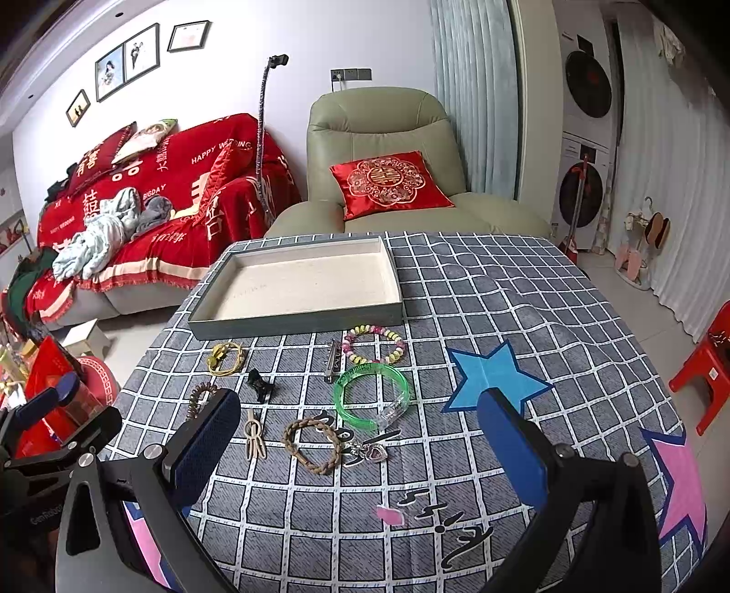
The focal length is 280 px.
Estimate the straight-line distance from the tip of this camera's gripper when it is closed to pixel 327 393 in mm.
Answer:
163

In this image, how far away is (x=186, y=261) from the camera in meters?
1.001

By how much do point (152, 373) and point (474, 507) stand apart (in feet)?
1.344

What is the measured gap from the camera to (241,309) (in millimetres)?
403

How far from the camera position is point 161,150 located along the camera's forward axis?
121.9 centimetres

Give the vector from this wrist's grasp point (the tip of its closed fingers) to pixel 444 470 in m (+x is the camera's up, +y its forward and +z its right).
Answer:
(-0.100, 0.076, 0.073)

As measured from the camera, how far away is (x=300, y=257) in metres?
0.514

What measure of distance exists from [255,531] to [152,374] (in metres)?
0.262

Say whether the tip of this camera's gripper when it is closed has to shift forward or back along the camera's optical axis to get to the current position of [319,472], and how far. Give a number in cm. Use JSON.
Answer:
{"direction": "forward", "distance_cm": 8.3}

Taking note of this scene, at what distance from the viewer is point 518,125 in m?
0.911

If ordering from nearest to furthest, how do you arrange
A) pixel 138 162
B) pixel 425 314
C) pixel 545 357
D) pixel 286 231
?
pixel 545 357 < pixel 425 314 < pixel 286 231 < pixel 138 162

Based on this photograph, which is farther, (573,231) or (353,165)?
(573,231)

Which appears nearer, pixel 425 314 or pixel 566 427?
pixel 566 427

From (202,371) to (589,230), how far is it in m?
2.401

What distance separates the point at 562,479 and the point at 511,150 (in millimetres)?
1383

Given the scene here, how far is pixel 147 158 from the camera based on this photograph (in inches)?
47.79

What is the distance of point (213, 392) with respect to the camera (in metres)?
0.272

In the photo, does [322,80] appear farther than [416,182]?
Yes

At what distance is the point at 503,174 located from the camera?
1.068m

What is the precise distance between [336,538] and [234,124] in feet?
5.939

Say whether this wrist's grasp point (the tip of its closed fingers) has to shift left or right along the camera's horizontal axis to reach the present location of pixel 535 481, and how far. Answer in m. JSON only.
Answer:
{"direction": "right", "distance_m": 0.050}

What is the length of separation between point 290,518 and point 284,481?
0.118 feet

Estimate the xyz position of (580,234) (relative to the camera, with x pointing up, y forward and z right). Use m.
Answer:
(0.578, 1.545, 1.666)

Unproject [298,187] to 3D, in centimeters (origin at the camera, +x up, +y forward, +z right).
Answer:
(82.0, 170.5, -38.9)

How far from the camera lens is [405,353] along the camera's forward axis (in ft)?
1.043

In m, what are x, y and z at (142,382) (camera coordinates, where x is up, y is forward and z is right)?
(-0.097, 0.293, -0.295)

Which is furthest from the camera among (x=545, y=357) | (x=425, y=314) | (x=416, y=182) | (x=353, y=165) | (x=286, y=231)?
(x=353, y=165)
